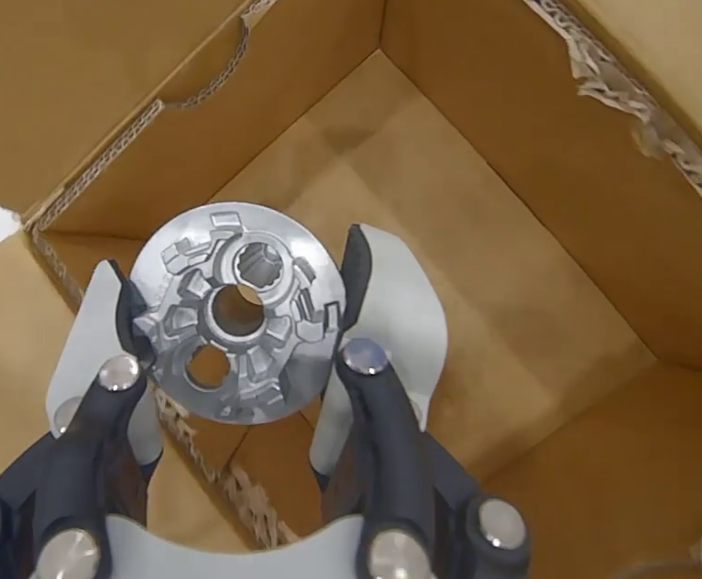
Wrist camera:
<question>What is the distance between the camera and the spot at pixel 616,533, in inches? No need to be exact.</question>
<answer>about 10 in</answer>
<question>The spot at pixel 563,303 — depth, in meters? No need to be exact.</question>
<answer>about 0.34 m</answer>
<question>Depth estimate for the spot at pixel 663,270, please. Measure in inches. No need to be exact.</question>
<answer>about 10 in</answer>
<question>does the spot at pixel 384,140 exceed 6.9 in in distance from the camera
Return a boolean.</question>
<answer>true</answer>
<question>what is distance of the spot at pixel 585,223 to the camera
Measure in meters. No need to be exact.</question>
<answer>about 0.27 m</answer>
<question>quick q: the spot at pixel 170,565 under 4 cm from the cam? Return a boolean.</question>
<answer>false</answer>
